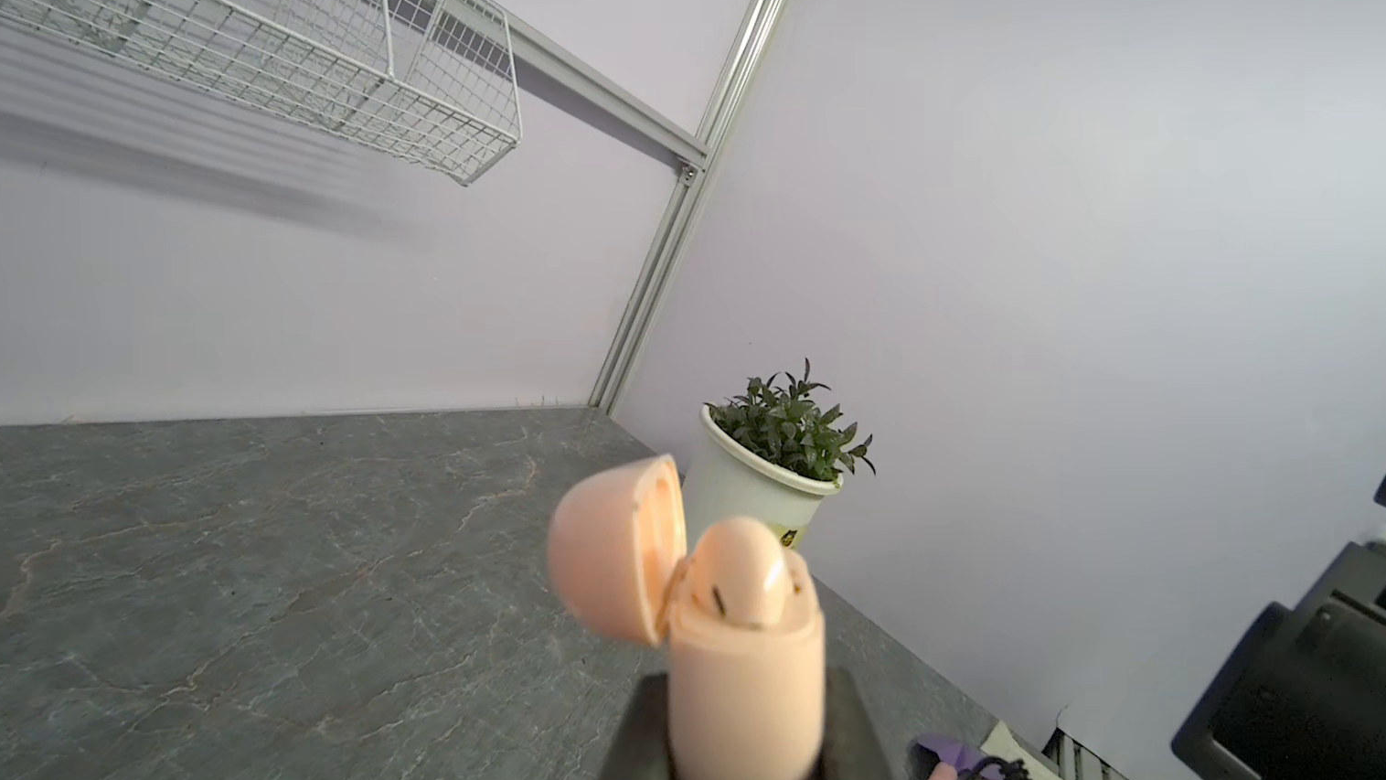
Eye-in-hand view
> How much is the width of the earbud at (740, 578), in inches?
0.5 inches.
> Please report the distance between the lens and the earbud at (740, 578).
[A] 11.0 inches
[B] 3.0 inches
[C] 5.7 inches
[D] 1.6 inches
B
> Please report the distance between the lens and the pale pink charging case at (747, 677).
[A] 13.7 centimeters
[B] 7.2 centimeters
B
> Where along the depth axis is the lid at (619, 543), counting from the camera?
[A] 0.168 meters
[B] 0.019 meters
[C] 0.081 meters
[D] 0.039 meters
C
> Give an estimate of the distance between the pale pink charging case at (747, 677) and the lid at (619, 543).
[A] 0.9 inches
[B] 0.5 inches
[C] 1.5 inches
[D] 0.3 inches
A
